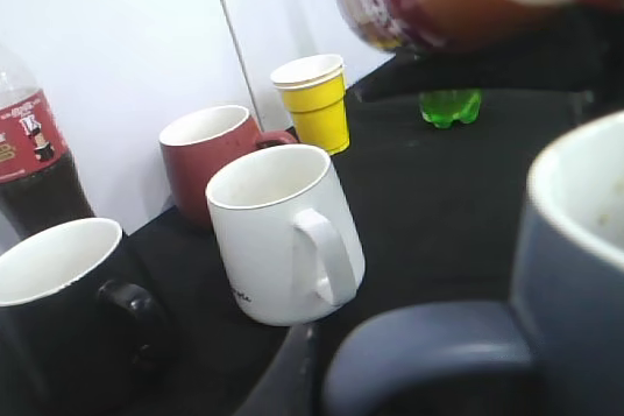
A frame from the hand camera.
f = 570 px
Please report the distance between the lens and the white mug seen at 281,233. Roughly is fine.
Somewhere near 13 in.

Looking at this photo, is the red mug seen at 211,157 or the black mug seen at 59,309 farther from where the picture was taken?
The red mug, it's more distant.

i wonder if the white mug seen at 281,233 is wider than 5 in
nope

